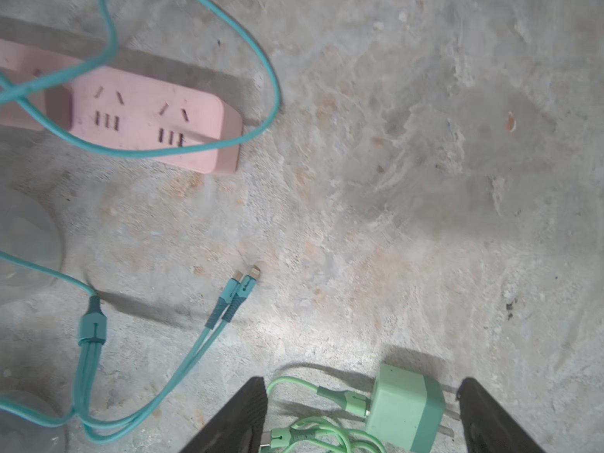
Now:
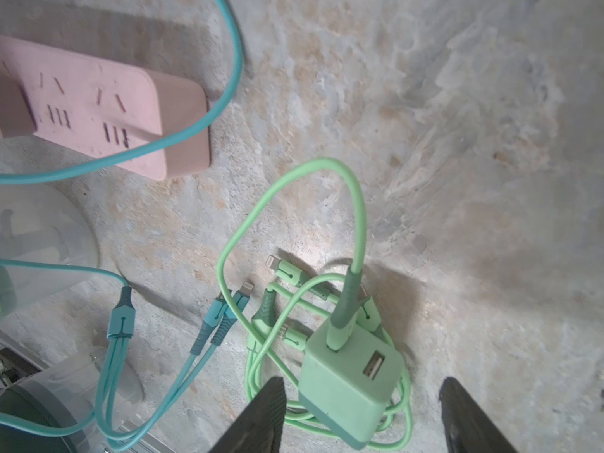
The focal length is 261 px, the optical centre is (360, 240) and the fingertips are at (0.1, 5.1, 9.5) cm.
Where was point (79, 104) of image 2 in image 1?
[138, 112]
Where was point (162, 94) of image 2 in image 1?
[225, 113]
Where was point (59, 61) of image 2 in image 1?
[129, 81]
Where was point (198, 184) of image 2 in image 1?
[218, 186]
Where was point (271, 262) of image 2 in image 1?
[279, 248]
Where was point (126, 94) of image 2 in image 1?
[194, 110]
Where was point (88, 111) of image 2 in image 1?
[147, 118]
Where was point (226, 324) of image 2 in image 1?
[236, 302]
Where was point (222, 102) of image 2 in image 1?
[263, 126]
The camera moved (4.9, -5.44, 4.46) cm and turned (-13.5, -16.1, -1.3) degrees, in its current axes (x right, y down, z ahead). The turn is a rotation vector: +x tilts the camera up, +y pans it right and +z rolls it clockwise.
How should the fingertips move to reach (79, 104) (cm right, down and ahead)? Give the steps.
Match in image 1: (138, 112)
Lens distortion: small
With the camera's turn undone = (138, 112) rotated by (13.5, 16.1, 1.3) degrees = (225, 53)
Shift in x = 225 - 79 = 146 px
Pixels from centre = 225 - 360 = -135 px
Depth = (focal length * move right - pixels from centre * move ahead) / shift = (261 * 4.9 - (-135) * 4.46) / 146 = (1278.9 - (-602.1)) / 146 = 1881 / 146 = 12.9 cm
Right of the camera ~ -13.9 cm
Down from the camera ~ -6.4 cm
Offset = (right, down, depth) - fingertips = (-13.9, -6.4, 12.9) - (0.1, 5.1, 9.5) = (-14.0, -11.5, 3.4) cm
Between the fingers? no
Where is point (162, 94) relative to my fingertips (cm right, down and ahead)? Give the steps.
Match in image 1: (225, 113)
Lens distortion: small
With the camera's turn undone = (225, 113) rotated by (13.5, 16.1, 1.3) degrees = (299, 42)
Shift in x = 299 - 162 = 137 px
Pixels from centre = 299 - 360 = -61 px
Depth = (focal length * move right - pixels from centre * move ahead) / shift = (261 * 4.9 - (-61) * 4.46) / 137 = (1278.9 - (-272.06)) / 137 = 1550.96 / 137 = 11.3 cm
Right of the camera ~ -8.6 cm
Down from the camera ~ -5.9 cm
Offset = (right, down, depth) - fingertips = (-8.6, -5.9, 11.3) - (0.1, 5.1, 9.5) = (-8.7, -11.0, 1.8) cm
Between the fingers? no
